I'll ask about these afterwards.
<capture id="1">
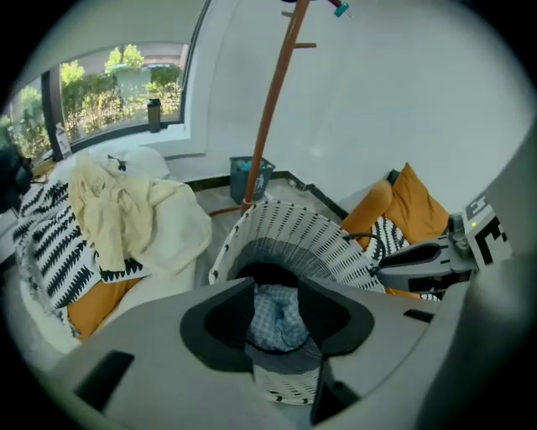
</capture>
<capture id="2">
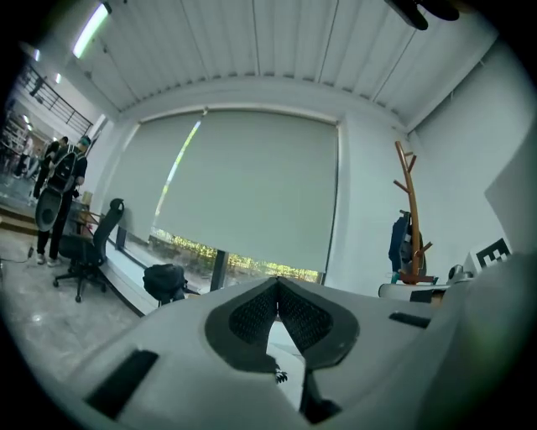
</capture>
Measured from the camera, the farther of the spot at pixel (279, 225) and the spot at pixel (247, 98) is the spot at pixel (247, 98).
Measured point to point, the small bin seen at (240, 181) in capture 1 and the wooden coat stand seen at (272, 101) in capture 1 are 19 inches apart.
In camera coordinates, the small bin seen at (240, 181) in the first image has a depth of 28 inches.
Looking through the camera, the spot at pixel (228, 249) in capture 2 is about 39 inches away.
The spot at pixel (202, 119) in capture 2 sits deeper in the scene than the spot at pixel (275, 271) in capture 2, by 9 inches.
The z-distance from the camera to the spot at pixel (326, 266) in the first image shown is 15 inches.
